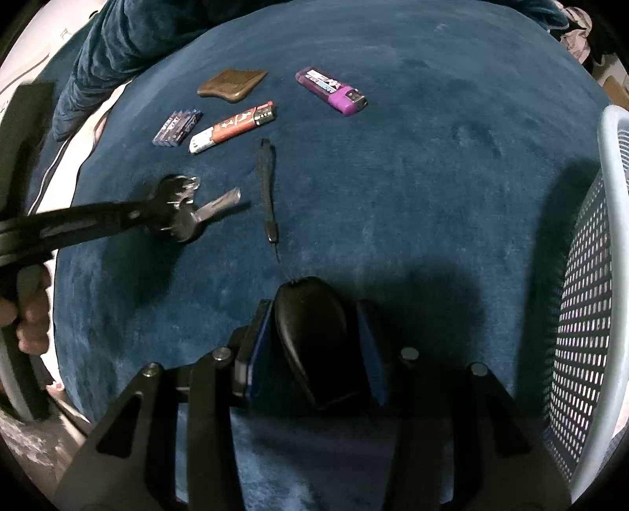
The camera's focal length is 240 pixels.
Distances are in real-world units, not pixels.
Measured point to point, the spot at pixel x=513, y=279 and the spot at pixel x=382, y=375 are 8.9 cm apart.
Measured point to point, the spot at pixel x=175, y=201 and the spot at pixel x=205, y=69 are 26.1 cm apart.
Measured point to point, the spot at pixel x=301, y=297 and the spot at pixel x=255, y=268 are 4.1 cm apart.
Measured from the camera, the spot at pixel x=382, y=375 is 6.7 cm away.
